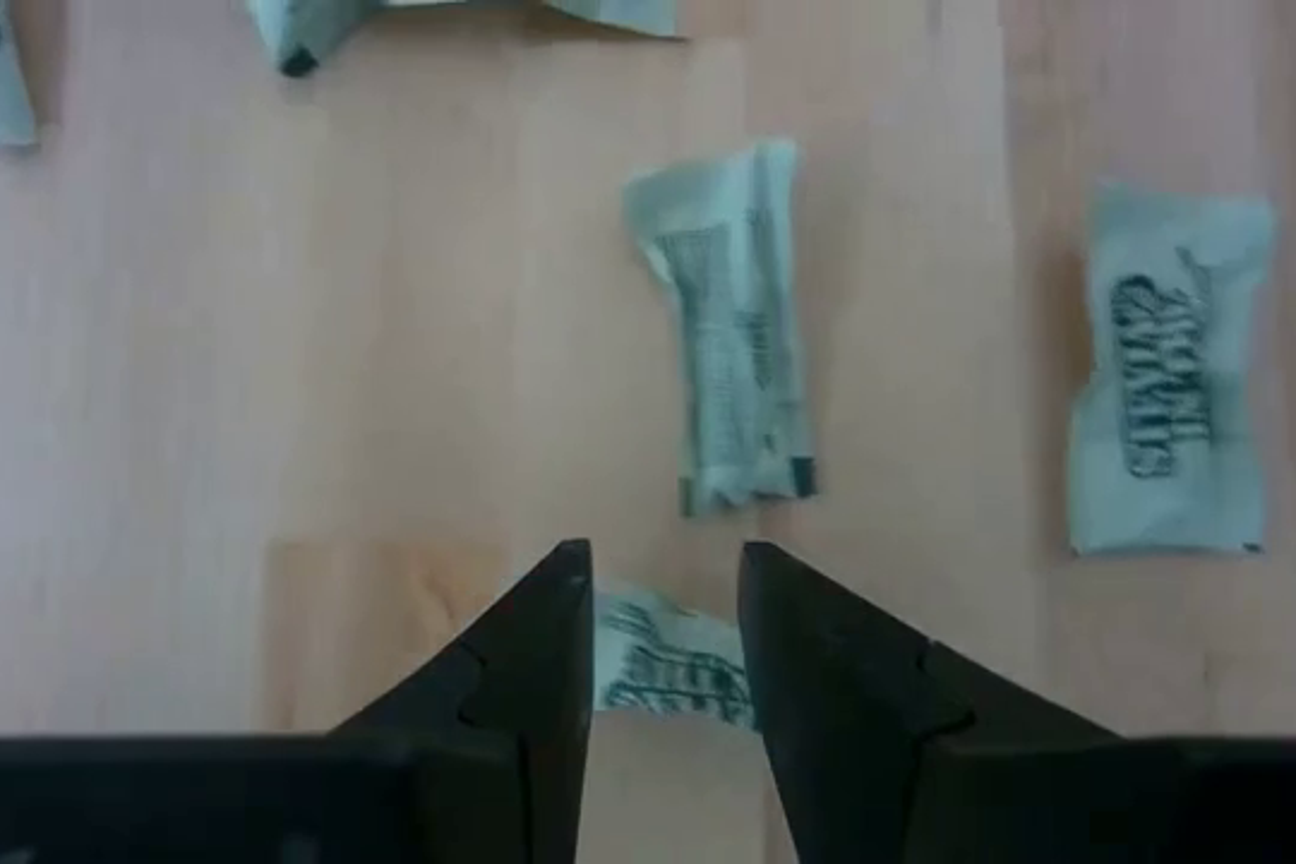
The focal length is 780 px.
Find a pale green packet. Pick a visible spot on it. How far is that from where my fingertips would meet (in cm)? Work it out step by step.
Where the fingertips would meet: pixel (669, 575), depth ≈ 11.0 cm
Pale green packet: pixel (1162, 447), depth ≈ 12.4 cm
Forward = object depth - fingertip depth = 12.4 - 11.0 = 1.4 cm
Right of the fingertips ≈ 8.1 cm
Down from the fingertips ≈ -1.8 cm
Total distance = sqrt(forward^2 + right^2 + down^2) = sqrt(1.4^2 + 8.1^2 + (-1.8)^2) = 8.4 cm
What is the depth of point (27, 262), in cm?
14.5
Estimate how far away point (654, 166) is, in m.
0.14
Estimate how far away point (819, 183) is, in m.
0.14
